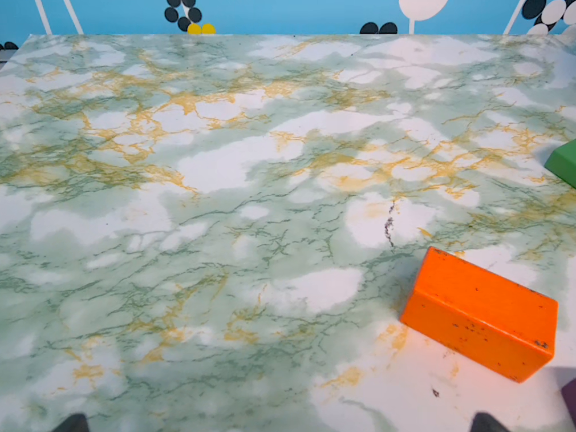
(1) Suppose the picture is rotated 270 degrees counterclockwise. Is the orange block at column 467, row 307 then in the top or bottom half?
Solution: bottom
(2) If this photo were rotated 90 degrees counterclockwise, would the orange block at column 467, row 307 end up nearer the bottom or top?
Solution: top
